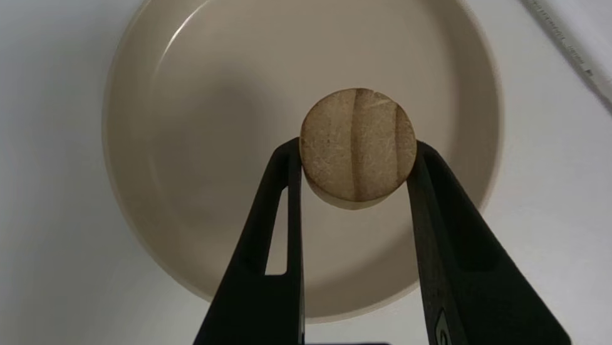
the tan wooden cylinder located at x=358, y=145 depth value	106 mm
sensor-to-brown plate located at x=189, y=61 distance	244 mm
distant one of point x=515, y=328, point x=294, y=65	point x=294, y=65
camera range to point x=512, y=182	234 mm
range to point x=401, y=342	238 mm
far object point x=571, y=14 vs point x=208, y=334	point x=571, y=14
